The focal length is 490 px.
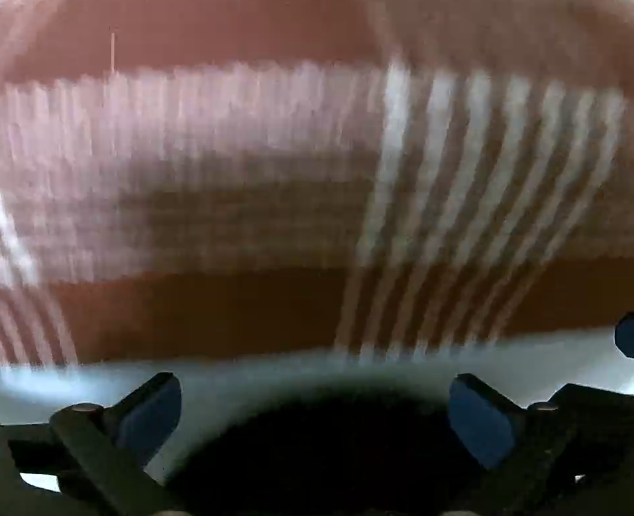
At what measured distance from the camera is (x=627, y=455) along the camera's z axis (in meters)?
0.07

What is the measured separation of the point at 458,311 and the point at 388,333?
35 mm

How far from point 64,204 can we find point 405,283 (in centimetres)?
13.3

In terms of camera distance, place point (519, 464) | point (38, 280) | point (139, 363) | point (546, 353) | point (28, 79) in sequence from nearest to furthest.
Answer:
1. point (519, 464)
2. point (28, 79)
3. point (38, 280)
4. point (139, 363)
5. point (546, 353)

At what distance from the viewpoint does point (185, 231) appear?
163 mm

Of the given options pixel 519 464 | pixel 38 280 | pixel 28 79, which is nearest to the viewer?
pixel 519 464

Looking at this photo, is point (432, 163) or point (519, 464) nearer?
point (519, 464)

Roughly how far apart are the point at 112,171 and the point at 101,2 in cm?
7.6

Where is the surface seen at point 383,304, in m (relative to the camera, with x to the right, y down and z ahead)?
(0.029, 0.020, 0.211)

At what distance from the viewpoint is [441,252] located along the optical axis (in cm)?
18.6

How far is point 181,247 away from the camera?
168mm

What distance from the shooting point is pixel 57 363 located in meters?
0.22

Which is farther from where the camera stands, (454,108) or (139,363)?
(139,363)

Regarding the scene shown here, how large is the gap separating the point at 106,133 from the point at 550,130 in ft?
0.45

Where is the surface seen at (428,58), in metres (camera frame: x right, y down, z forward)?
(0.034, -0.062, 0.142)

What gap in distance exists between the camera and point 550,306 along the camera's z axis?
22.6 cm

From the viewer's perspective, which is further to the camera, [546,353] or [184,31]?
[546,353]

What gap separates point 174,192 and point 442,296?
0.12 metres

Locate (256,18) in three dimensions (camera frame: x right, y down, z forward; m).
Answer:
(-0.020, -0.079, 0.150)

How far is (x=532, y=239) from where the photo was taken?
0.604ft

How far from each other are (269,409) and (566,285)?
224mm

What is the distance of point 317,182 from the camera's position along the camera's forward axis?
6.04 inches

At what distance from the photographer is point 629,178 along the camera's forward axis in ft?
0.53
